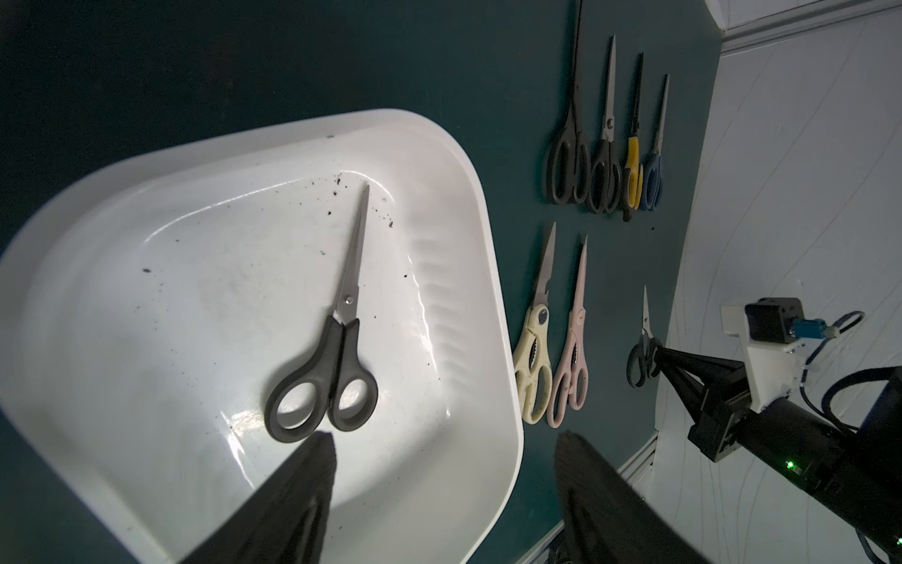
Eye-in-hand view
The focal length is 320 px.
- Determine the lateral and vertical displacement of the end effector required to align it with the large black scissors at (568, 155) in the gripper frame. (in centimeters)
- right: 10.8 centimeters / up: 4.9 centimeters
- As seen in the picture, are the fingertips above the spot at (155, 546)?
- yes
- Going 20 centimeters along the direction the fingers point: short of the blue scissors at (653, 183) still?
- yes
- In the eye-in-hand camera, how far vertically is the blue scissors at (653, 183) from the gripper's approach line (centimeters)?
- up: 0.3 centimeters
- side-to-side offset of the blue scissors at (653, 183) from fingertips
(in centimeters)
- right: 26.6 centimeters
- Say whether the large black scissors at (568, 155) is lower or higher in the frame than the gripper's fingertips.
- higher
